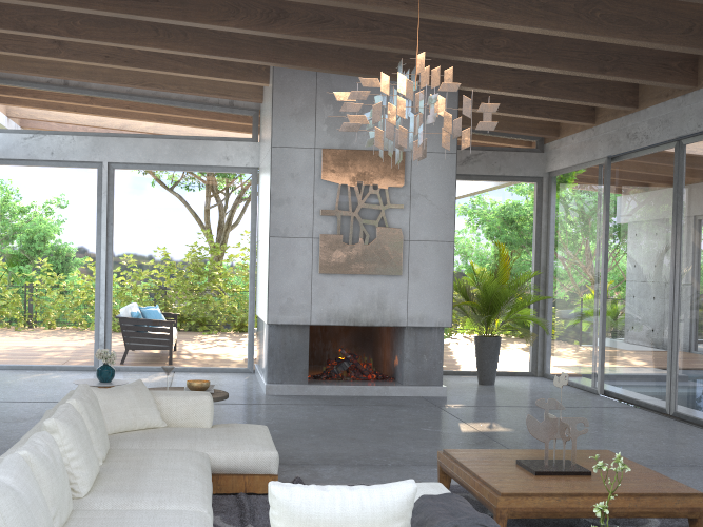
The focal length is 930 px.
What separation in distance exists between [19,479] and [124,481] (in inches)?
52.9

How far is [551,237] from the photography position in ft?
41.3

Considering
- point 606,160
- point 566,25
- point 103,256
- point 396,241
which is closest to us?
point 566,25

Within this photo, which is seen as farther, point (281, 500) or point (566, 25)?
point (566, 25)

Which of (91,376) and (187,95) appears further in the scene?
(187,95)

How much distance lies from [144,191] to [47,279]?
168cm

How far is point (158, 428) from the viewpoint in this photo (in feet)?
19.6

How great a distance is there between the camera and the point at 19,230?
38.4ft

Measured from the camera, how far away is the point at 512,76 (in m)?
9.86

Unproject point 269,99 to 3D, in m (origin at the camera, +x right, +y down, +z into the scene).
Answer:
(-0.92, -1.83, 10.50)

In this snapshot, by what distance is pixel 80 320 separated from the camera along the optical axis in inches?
465

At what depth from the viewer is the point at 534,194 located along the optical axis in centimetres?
1277

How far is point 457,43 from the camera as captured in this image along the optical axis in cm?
854

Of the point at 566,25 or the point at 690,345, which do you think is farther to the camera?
the point at 690,345

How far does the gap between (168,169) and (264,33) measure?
4.05m

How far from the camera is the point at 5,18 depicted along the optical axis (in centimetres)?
904

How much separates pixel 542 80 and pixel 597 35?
239cm

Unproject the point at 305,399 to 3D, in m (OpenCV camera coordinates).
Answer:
(-0.49, 1.43, 9.75)

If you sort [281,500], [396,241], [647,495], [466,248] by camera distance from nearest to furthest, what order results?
[281,500], [647,495], [396,241], [466,248]

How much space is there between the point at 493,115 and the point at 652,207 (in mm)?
2787

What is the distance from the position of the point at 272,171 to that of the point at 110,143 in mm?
2896

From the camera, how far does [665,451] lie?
7511mm

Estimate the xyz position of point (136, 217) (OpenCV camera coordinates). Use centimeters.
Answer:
(-277, -59, 1193)
